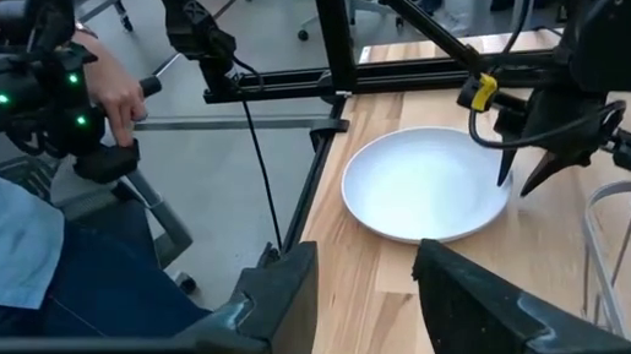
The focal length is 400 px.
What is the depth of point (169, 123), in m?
2.208
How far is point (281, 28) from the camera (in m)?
2.797
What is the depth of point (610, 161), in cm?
46.1
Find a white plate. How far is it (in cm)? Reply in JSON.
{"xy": [423, 192], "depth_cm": 47.6}
